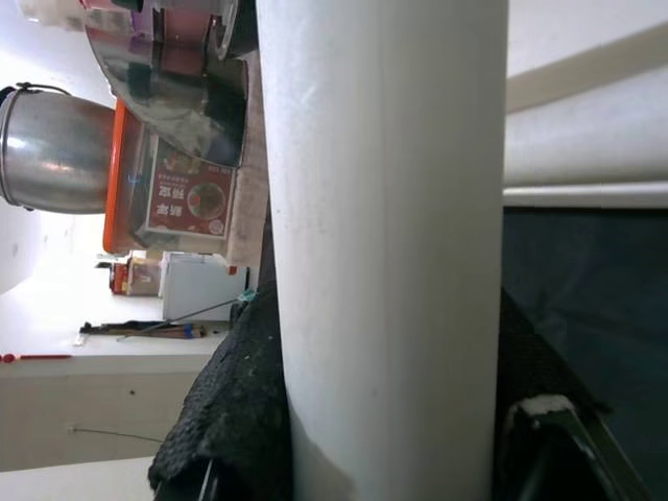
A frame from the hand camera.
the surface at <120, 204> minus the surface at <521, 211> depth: 694 mm.
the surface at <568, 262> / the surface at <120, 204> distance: 919 mm.
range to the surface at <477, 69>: 57 mm.
